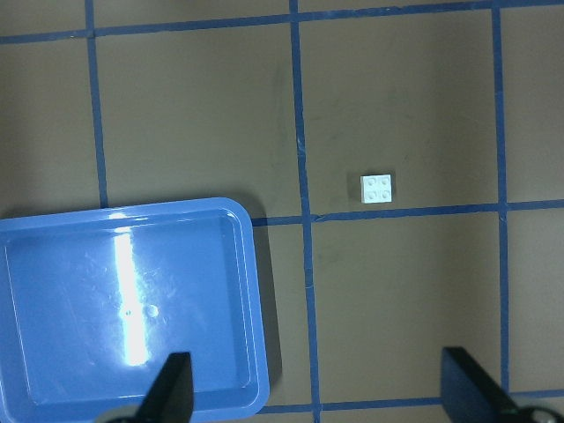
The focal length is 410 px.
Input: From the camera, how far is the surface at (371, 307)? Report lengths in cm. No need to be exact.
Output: around 51 centimeters
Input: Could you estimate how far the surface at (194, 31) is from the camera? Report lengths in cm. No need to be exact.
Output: around 48 centimeters
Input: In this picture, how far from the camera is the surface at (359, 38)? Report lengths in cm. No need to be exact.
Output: around 48 centimeters
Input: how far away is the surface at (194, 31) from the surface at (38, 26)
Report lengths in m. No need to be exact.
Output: around 0.19 meters
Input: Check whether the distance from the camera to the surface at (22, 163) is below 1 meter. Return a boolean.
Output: true
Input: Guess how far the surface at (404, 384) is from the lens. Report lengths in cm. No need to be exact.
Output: around 51 centimeters
